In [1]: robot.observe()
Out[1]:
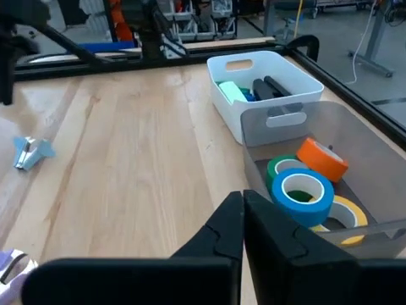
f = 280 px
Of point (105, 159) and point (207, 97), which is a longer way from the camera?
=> Point (207, 97).
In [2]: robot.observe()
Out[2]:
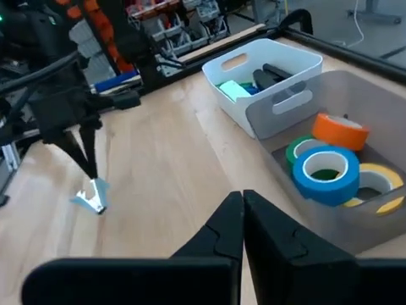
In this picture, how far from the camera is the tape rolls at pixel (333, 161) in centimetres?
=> 27.3cm.
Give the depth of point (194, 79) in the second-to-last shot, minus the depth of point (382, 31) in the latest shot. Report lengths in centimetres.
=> -189.0cm.
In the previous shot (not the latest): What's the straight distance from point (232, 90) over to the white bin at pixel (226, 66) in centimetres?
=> 9.9cm.
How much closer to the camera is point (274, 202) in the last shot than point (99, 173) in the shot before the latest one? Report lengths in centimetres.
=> 7.1cm.
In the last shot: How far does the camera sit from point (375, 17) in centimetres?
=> 284.7cm.
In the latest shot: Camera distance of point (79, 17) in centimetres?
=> 255.3cm.
